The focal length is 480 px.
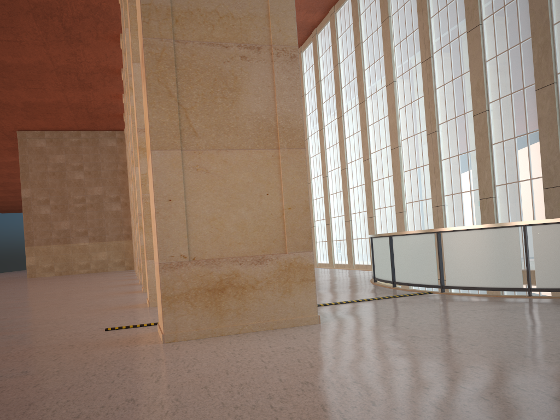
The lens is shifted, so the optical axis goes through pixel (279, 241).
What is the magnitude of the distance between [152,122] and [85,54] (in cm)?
3319

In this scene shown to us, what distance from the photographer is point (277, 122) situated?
959 centimetres

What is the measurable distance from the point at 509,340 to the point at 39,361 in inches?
290

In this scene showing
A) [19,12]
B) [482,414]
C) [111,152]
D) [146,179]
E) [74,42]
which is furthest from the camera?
[111,152]

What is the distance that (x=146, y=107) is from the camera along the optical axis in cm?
902

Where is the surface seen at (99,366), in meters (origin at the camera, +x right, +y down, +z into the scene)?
(-2.73, 1.88, 7.30)

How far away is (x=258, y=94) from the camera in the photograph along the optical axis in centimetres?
950

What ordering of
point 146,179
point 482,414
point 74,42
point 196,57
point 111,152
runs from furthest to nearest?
point 111,152 → point 74,42 → point 146,179 → point 196,57 → point 482,414

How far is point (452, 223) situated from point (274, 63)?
15.3m

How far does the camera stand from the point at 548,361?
5784 mm

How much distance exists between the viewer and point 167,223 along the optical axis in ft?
29.1

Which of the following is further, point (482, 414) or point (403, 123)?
point (403, 123)

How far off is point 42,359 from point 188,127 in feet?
15.7

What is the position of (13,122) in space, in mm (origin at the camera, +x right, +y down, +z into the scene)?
(-29376, -13134, 53434)

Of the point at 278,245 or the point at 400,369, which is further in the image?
the point at 278,245

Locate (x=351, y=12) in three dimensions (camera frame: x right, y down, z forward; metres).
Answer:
(4.49, -14.29, 30.21)

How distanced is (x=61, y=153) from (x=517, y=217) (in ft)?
177

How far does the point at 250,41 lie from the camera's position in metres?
9.48

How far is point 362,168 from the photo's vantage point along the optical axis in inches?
1192

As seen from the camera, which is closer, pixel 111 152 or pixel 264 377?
pixel 264 377

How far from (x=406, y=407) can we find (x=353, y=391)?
0.73m

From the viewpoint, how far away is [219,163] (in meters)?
9.22

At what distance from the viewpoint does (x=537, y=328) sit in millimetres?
7706
